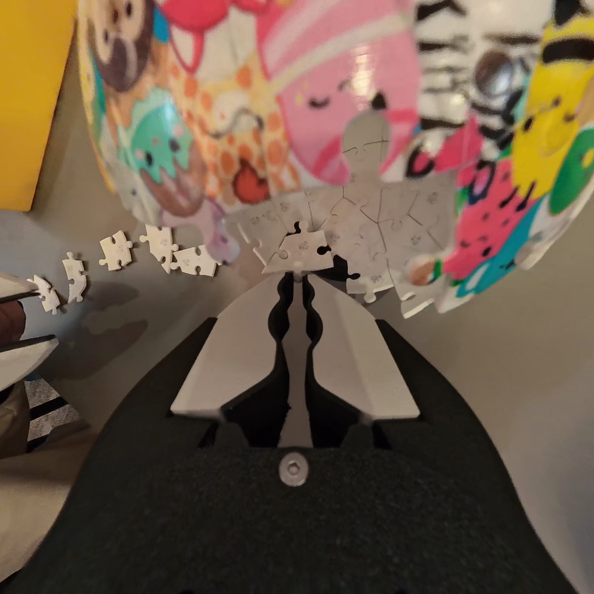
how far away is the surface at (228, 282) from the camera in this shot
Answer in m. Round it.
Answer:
Close to 0.18m.
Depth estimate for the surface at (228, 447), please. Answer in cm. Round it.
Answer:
Estimated at 6cm.
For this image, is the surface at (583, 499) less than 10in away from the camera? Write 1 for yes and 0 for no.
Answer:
1
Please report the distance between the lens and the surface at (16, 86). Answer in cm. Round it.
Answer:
Its depth is about 18cm.
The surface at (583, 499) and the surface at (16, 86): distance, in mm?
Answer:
Looks like 450mm.
